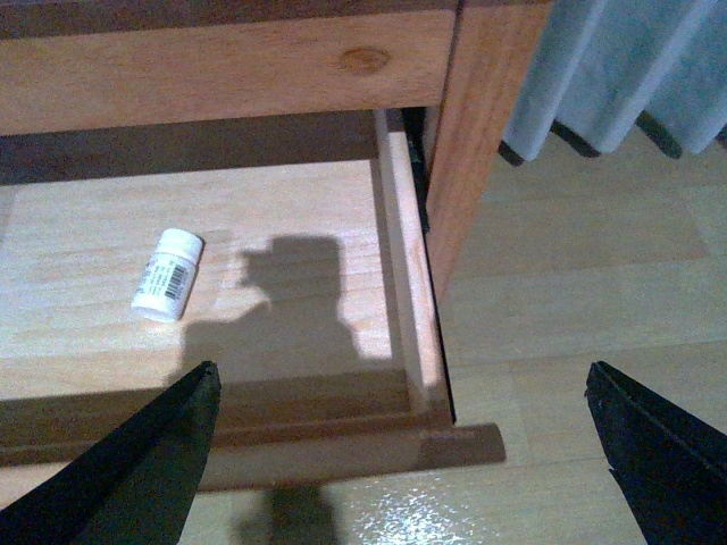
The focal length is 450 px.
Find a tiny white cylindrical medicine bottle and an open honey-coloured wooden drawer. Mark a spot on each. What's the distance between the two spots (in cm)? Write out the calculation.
Tiny white cylindrical medicine bottle: at (168, 274), depth ≈ 28.3 cm
Open honey-coloured wooden drawer: at (403, 285), depth ≈ 25.0 cm
Gap in the image plane ≈ 14.4 cm
Depth gap = 28.3 - 25.0 = 3.3 cm
Distance = sqrt(gap in the image plane^2 + depth gap^2) = sqrt(14.4^2 + 3.3^2) = 14.8 cm
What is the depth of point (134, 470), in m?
0.069
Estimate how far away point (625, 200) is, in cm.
70.4
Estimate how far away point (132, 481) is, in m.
0.069
